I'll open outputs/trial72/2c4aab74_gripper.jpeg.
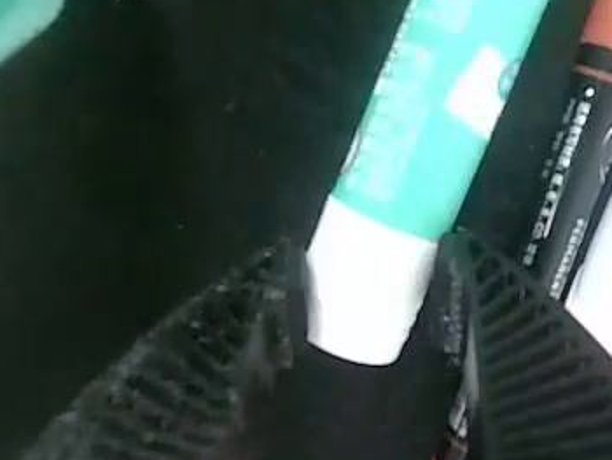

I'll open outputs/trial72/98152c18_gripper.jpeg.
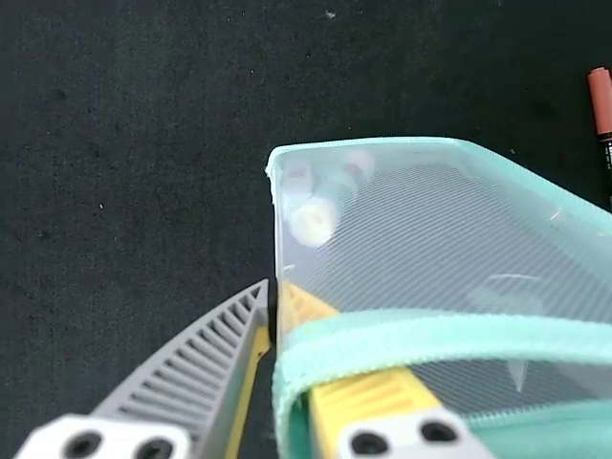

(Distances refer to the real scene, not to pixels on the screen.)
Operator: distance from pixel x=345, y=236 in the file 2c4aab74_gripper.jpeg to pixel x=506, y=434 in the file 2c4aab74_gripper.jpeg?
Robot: 0.039 m
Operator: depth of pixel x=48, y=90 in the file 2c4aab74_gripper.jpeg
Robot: 0.129 m
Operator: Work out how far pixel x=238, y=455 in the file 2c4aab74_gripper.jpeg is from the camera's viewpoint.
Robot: 0.100 m
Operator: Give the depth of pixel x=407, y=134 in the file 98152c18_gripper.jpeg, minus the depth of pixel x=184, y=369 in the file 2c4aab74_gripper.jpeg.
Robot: 0.174 m
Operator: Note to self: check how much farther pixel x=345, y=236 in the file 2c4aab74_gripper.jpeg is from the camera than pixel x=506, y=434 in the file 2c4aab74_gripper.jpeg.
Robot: 0.027 m
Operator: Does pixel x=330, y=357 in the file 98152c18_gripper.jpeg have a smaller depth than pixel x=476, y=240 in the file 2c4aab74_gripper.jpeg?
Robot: Yes
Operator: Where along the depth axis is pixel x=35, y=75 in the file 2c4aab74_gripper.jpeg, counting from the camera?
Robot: 0.129 m
